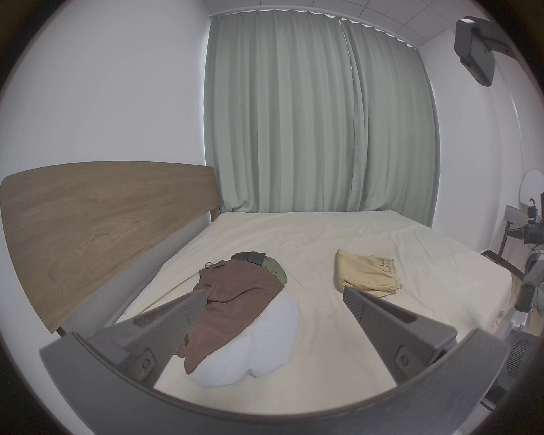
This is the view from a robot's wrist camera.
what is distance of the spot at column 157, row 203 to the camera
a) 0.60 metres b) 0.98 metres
a
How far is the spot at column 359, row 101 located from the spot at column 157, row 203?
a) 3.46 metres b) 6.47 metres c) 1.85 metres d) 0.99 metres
c
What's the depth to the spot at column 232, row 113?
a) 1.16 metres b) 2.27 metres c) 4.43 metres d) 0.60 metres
a
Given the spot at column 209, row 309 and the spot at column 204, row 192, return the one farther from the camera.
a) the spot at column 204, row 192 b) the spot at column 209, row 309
a
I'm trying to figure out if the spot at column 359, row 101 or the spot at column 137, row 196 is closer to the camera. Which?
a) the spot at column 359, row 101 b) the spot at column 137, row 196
b
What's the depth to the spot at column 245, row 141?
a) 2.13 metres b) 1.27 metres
b
